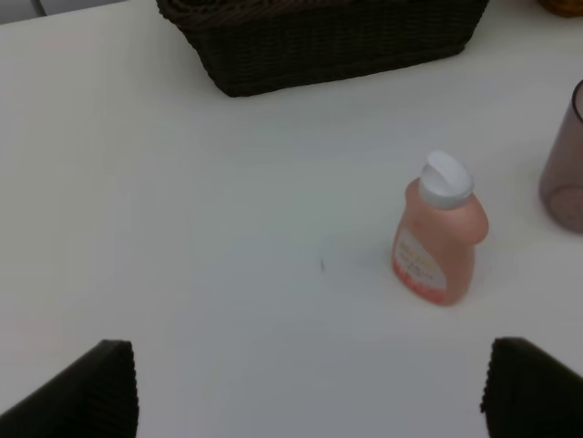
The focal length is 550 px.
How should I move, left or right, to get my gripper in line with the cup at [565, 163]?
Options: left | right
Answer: right
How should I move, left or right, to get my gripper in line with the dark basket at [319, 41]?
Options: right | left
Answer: right
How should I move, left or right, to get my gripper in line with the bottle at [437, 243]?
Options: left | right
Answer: right
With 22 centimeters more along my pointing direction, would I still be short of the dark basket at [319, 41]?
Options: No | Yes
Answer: Yes
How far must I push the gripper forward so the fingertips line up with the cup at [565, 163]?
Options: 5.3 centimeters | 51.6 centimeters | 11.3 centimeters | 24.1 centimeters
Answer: 24.1 centimeters
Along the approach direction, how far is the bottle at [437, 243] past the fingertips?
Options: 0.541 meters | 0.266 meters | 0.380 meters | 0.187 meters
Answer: 0.187 meters
